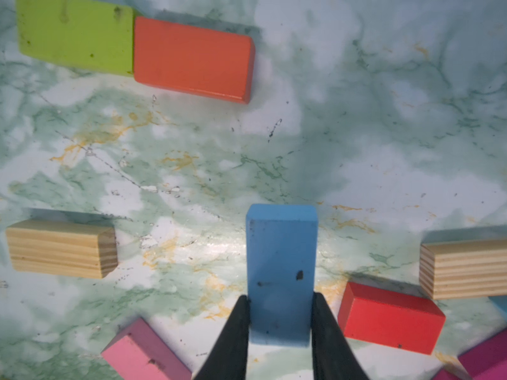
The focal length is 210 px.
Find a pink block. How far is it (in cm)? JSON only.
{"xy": [138, 355], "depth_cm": 14.8}
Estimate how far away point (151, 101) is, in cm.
13.0
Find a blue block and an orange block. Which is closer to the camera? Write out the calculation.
Blue block: pixel (280, 226), depth ≈ 8.2 cm
Orange block: pixel (197, 61), depth ≈ 11.1 cm
Comparison: 8.2 < 11.1
Answer: blue block
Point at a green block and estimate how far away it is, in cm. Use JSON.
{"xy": [75, 33], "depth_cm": 11.0}
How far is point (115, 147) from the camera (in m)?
0.136
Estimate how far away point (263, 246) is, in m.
0.084
